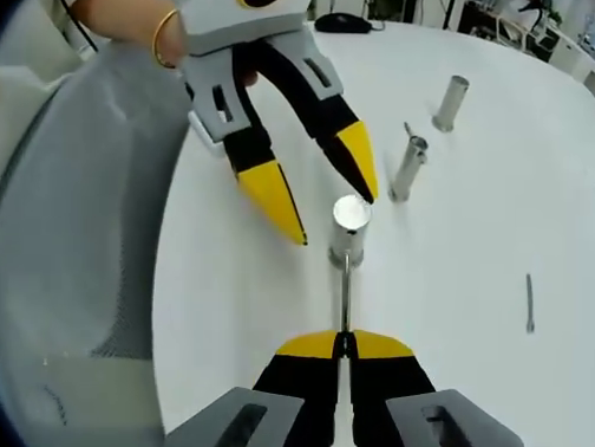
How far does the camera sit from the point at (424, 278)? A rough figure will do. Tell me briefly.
164 millimetres from the camera.
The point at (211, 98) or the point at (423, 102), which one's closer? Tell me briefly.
It looks like the point at (211, 98) is nearer.
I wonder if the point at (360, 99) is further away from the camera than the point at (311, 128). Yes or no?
yes
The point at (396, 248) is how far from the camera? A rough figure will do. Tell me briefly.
I'd say 178 millimetres.
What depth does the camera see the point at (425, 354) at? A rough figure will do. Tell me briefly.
Its depth is about 140 millimetres.
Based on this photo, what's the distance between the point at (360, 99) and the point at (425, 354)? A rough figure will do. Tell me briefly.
My estimate is 267 millimetres.
